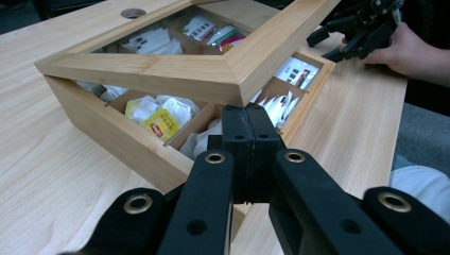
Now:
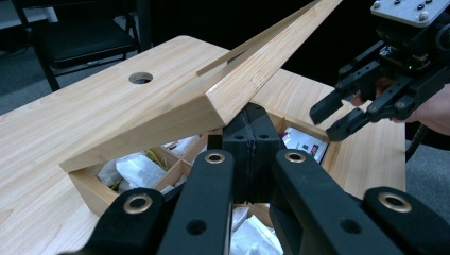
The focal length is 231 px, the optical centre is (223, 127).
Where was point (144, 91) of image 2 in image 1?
[135, 23]
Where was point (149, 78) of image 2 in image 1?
[142, 14]
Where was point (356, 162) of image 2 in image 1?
[351, 100]
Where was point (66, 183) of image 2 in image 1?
[51, 100]
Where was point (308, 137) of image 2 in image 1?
[300, 63]
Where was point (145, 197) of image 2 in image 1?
on the gripper
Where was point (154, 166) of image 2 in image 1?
hidden
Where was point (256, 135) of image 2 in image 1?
on the gripper
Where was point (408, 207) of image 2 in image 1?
on the gripper
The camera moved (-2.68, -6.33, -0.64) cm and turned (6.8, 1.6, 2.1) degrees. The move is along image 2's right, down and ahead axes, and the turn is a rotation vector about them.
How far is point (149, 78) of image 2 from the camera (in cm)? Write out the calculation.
Match in image 1: (142, 14)
Lens distortion: small
Without the rotation = (142, 14) rotated by (-6.8, -1.6, -2.1) degrees = (135, 48)
Shift in y = 48 - 78 = -30 px
Pixels from centre = 48 - 127 = -79 px
Depth = (focal length · move down - pixels from centre · move ahead) / shift = (231 · (-6.33) - (-79) · (-0.64)) / (-30) = (-1462.23 - 50.56) / (-30) = -1512.79 / (-30) = 50.4 cm
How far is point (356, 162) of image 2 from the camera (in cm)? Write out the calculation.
Match in image 1: (351, 100)
Lens distortion: small
Without the rotation = (351, 100) rotated by (-6.8, -1.6, -2.1) degrees = (341, 123)
Shift in y = 123 - 162 = -39 px
Pixels from centre = 123 - 127 = -4 px
Depth = (focal length · move down - pixels from centre · move ahead) / shift = (231 · (-6.33) - (-4) · (-0.64)) / (-39) = (-1462.23 - 2.56) / (-39) = -1464.79 / (-39) = 37.6 cm
